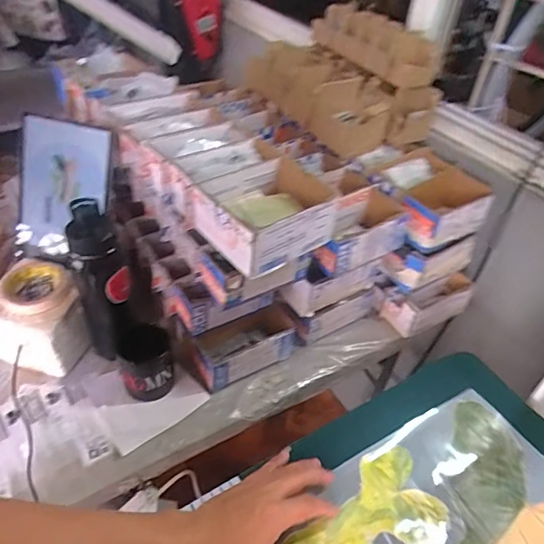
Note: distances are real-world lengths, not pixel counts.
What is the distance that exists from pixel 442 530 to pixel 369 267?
407mm

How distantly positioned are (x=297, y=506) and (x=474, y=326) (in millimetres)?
636

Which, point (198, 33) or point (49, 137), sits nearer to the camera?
point (49, 137)

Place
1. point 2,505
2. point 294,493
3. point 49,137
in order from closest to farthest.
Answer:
1. point 2,505
2. point 294,493
3. point 49,137

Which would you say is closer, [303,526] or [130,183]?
[303,526]

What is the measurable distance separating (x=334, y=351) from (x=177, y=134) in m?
0.45

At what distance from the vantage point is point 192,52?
64.42 inches

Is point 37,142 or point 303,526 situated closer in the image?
point 303,526

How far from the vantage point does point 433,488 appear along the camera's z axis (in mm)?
515

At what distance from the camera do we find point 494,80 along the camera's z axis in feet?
3.15

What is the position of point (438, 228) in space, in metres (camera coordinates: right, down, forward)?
(0.273, -0.072, 0.754)

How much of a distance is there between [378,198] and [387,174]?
0.188 feet

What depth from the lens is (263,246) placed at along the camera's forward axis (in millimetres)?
571

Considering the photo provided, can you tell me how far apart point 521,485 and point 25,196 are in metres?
0.85

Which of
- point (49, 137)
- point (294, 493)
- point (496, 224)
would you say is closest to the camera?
point (294, 493)

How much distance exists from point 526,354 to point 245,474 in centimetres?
68.5

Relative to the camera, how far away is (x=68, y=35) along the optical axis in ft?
7.41

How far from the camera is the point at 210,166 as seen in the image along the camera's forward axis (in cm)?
66.6

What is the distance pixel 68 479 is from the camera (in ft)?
2.03

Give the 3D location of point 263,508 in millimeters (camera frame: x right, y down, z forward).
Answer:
(-8, 225, 437)

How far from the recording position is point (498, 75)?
954mm

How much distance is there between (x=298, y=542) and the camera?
46.8cm

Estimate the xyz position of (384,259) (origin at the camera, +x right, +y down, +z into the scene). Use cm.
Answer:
(19.4, -2.1, 79.4)
